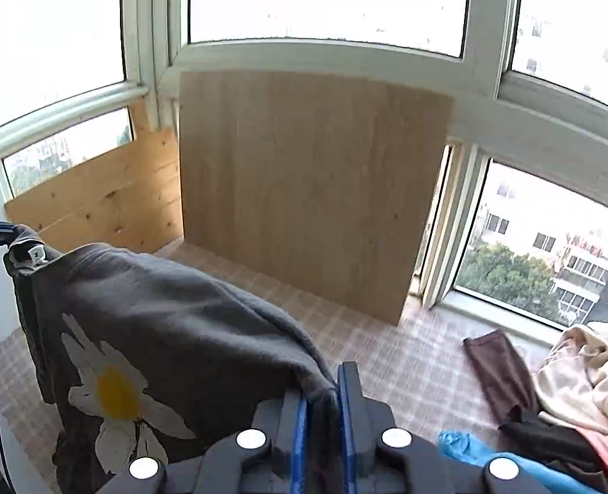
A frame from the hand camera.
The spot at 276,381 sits 4.3 in from the camera.
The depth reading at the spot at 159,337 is 4.8 in.
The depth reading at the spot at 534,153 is 17.2 in.
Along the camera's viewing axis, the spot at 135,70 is 28.4 in out.
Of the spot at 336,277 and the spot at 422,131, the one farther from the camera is the spot at 336,277.
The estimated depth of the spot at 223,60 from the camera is 24.9 in.
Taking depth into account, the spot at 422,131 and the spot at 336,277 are 12.5 in apart.
